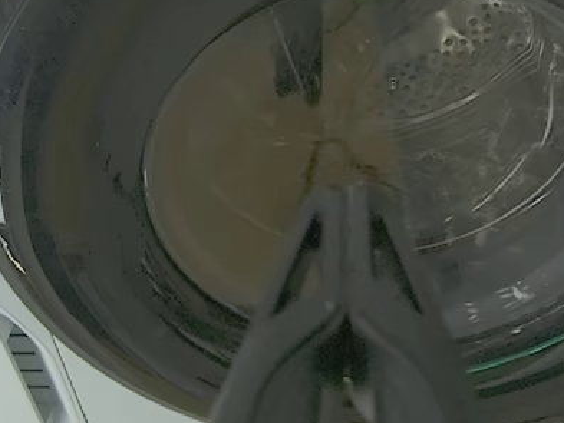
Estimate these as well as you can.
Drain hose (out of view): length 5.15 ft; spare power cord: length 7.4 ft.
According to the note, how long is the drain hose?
5.15 ft

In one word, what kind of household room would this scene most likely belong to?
Laundry

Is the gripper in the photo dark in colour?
Yes, the gripper is dark grey.

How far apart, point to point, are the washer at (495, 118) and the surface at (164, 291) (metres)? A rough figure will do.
0.24

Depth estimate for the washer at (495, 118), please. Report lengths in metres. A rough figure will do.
0.44

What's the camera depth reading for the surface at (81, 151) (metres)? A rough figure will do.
0.38

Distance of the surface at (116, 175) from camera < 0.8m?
yes

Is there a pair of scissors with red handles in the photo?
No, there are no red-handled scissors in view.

